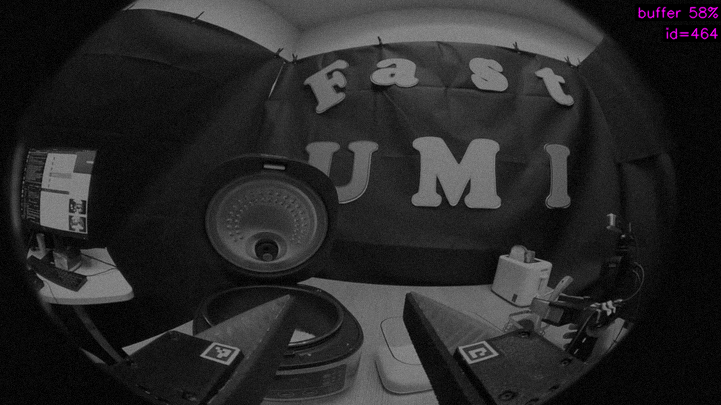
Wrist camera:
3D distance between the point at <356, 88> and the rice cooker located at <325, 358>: 1.00 m
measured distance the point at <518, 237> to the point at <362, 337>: 0.69 m
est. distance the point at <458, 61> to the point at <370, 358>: 1.19 m
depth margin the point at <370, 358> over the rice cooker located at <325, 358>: 0.16 m
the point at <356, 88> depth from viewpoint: 0.84 m
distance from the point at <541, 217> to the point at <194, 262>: 1.34 m
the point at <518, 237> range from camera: 0.62 m
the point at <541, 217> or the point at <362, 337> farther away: the point at <541, 217>
